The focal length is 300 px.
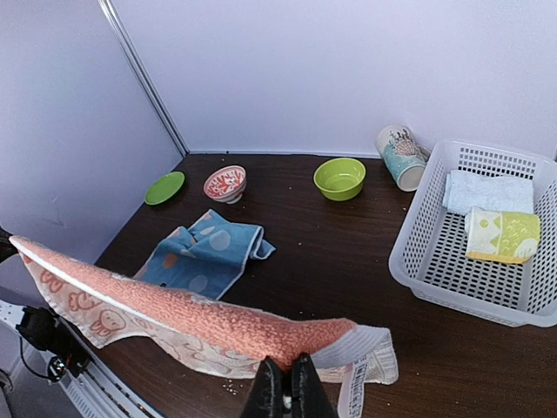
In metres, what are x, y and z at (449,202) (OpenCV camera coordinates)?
(0.305, -0.009, 0.482)

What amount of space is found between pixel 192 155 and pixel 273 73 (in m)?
0.467

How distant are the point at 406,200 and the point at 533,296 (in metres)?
0.322

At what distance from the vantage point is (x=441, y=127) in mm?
590

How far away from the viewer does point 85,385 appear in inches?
18.01

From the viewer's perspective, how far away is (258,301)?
1.702 feet

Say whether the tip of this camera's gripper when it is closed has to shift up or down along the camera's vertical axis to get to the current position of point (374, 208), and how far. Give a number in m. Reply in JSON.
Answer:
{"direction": "up", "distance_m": 0.052}

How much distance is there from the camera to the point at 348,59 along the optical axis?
0.581 meters

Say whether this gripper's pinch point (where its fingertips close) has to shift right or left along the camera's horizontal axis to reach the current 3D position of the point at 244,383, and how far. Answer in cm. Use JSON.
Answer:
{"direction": "left", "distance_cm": 6.4}

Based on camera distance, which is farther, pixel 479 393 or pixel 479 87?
pixel 479 87

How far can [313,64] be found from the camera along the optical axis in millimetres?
626

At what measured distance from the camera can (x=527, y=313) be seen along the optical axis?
0.840 feet

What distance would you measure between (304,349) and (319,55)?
64.9 centimetres

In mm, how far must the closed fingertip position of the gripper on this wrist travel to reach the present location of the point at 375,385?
352

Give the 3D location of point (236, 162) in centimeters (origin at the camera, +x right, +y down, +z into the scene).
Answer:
(-14.2, -13.6, 88.7)

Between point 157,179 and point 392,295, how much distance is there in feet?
2.887

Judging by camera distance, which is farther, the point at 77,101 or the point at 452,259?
the point at 77,101

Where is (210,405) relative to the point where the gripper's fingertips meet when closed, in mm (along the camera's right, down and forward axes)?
(-119, 266, 302)

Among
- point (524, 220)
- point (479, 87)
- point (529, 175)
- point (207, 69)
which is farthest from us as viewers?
point (207, 69)

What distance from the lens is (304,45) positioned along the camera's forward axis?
0.601 metres

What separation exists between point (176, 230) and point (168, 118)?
504 millimetres

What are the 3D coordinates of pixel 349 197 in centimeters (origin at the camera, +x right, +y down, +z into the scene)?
(13.9, -2.1, 60.8)

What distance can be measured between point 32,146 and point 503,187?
1105 mm

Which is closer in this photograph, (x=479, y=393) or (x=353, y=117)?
(x=479, y=393)

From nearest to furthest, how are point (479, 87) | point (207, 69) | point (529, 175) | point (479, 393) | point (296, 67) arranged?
point (479, 393) → point (529, 175) → point (479, 87) → point (296, 67) → point (207, 69)

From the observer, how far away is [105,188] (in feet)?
2.701

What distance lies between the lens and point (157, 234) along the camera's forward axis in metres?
0.750
